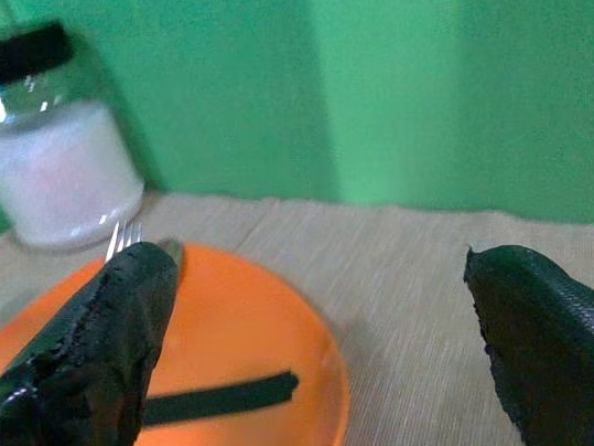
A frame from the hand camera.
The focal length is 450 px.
**Which has the larger depth value, the spot at pixel (244, 123) or the spot at pixel (294, 312)?**
The more distant is the spot at pixel (244, 123).

**How far into the scene is the spot at pixel (27, 83), counting from the camera? A rough figure will do.**
Depth: 30 centimetres.

**Which is closer to where the photo was taken from, the spot at pixel (440, 76) or the spot at pixel (90, 82)?**
The spot at pixel (440, 76) is closest.

